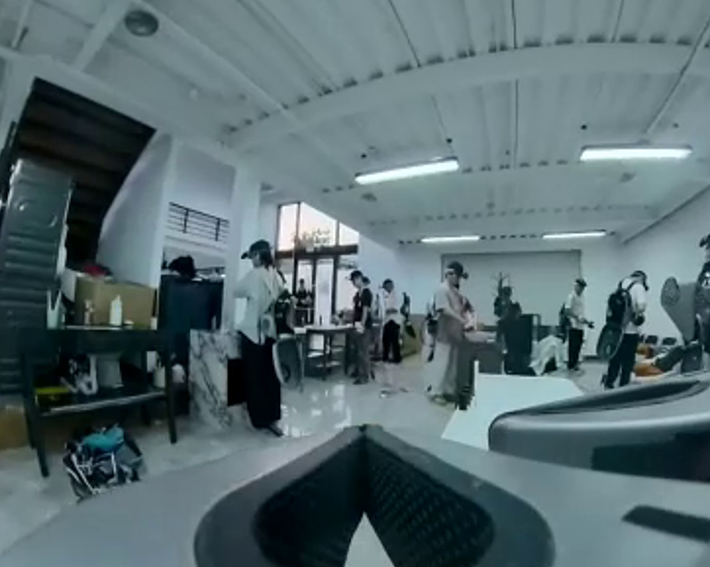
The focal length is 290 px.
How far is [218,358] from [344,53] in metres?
2.568

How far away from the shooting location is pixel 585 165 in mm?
2939

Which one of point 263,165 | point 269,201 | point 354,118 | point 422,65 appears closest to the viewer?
point 422,65

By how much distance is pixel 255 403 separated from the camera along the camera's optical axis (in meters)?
2.328

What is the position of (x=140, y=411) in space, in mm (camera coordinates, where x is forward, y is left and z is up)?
(2107, 1843, -1094)

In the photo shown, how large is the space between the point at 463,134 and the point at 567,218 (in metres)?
2.850

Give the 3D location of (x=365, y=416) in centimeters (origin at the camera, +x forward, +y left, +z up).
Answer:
(277.5, -10.6, -131.9)

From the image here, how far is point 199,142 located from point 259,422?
8.912 ft

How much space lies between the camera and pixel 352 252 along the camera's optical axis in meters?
4.991

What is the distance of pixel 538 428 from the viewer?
9.3 cm

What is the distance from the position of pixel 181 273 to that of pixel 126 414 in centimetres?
144.4

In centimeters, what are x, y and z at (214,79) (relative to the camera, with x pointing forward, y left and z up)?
(205.2, 116.8, 170.1)

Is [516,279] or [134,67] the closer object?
[134,67]

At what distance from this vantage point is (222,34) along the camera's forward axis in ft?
5.224

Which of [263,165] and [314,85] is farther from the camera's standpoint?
[263,165]

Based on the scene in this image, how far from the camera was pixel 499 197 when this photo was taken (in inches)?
165.80

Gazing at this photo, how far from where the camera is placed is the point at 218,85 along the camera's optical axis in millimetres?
2132

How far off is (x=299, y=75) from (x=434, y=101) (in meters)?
1.170

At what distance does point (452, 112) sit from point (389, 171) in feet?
2.976

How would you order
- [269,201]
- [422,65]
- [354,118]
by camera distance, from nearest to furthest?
[422,65] → [354,118] → [269,201]

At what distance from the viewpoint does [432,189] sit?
13.671 ft

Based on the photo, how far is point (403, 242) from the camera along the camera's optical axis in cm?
524.9

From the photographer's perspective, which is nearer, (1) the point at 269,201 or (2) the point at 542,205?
(2) the point at 542,205
